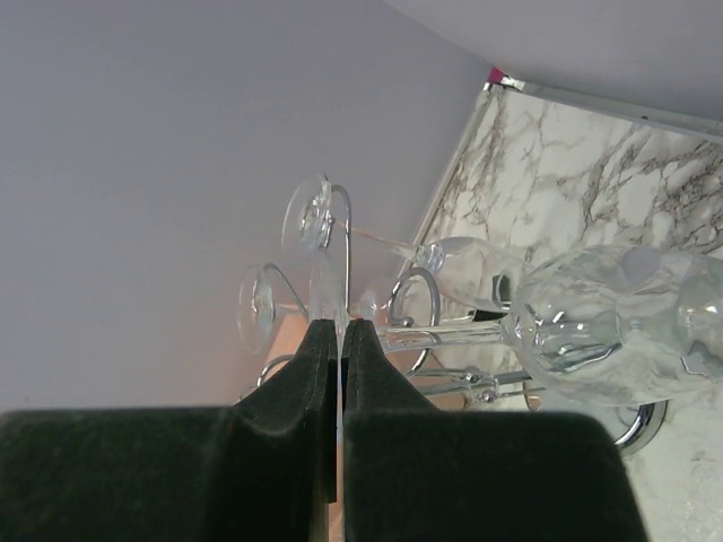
Between point (262, 420) and the bowl at (621, 328), the one that comes first in depth is point (262, 420).
Point (88, 487) sits 30 mm from the camera.
Between point (379, 41) and point (599, 238), the more distant from the lens is point (379, 41).
Point (548, 57) and point (156, 316) differ in depth, and the closer of them is point (548, 57).
The depth of point (6, 145) is 446 mm.
